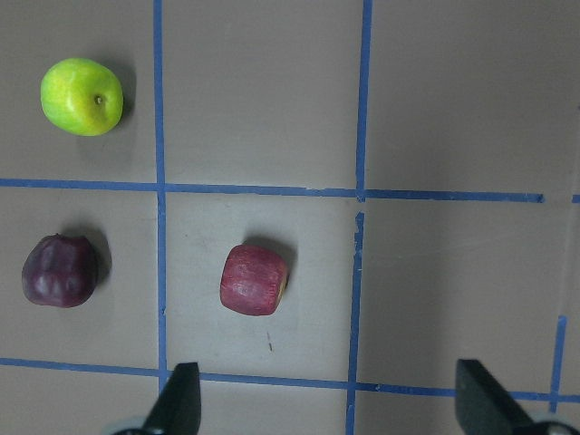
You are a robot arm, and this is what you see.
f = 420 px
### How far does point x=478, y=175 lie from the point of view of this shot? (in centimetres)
around 47.5 centimetres

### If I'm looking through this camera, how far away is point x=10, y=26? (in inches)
around 19.6 inches

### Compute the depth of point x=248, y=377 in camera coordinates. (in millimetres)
around 529 millimetres

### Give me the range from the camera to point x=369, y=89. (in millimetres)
around 474 millimetres

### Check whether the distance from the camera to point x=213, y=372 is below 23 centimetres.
no

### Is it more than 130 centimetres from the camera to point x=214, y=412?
no

